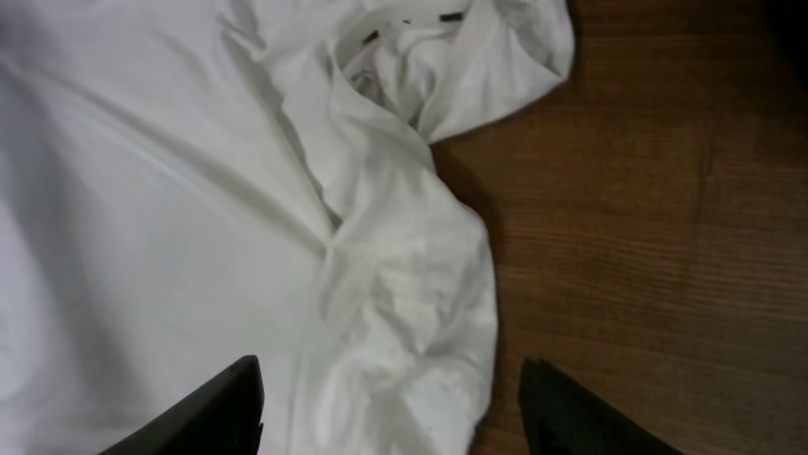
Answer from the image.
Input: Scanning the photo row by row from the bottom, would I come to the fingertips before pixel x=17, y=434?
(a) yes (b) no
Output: (b)
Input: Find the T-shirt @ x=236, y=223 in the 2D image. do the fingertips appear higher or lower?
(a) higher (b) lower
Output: (b)
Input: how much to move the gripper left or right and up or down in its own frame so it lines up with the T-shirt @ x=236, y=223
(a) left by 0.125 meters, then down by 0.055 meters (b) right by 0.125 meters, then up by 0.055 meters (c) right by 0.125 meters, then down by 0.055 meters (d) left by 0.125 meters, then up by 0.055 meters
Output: (a)
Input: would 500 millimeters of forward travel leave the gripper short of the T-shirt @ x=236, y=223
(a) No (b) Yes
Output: (a)
